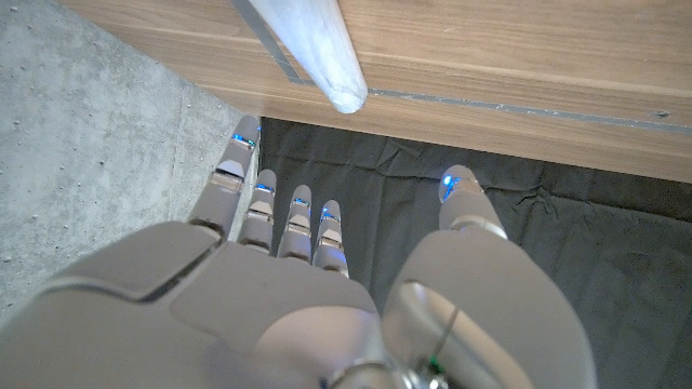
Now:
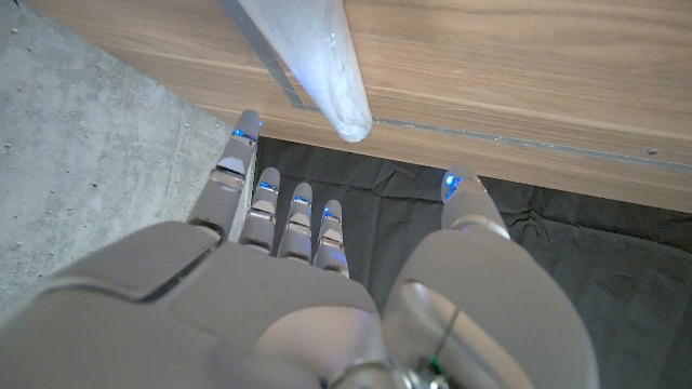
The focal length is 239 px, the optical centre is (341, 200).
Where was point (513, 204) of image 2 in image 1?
[521, 181]
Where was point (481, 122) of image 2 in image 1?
[480, 88]
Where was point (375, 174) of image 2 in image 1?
[379, 153]
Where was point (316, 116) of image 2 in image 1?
[312, 90]
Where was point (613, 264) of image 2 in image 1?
[625, 241]
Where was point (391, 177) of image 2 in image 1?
[395, 156]
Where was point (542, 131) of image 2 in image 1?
[544, 95]
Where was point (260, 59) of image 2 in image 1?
[250, 29]
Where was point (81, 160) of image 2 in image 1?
[87, 138]
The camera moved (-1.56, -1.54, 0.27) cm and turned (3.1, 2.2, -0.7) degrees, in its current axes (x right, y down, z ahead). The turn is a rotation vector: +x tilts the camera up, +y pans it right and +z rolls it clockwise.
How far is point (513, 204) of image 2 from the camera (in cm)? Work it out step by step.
In image 1: (521, 181)
Lens distortion: small
Without the rotation = (521, 181) rotated by (-3.1, -2.2, 0.7) degrees = (507, 196)
Disparity in y = 196 − 204 = -8 px, too small to triangulate
Depth ≈ 63.6 cm
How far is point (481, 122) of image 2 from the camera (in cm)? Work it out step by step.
In image 1: (480, 88)
Lens distortion: small, but non-square pixels can throw off triangulation
Depth ≈ 27.5 cm
